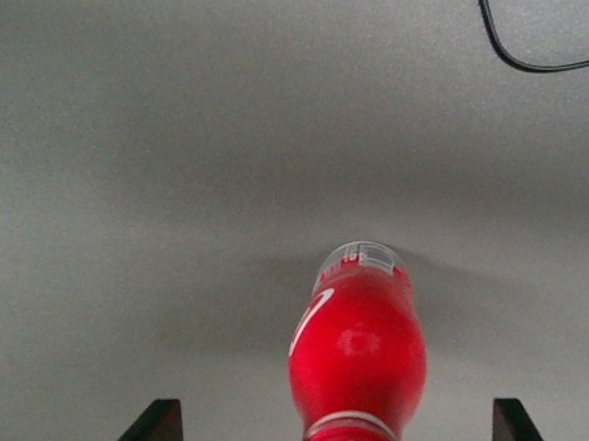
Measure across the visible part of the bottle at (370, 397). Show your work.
Physical size: about 4.4 cm
Endpoints: (295, 399), (420, 397)
Size in the image = sqrt((420 - 295)^2 + (399 - 397)^2) = 125 px
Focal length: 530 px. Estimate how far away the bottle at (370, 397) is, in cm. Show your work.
Depth = focal length * physical size / size in the image = 530 * 4.4 / 125 = 18.7 cm
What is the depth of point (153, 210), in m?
0.29
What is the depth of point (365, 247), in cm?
28.7
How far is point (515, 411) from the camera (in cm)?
12.4
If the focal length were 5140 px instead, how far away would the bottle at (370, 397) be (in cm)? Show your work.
Depth = focal length * physical size / size in the image = 5140 * 4.4 / 125 = 180.9 cm
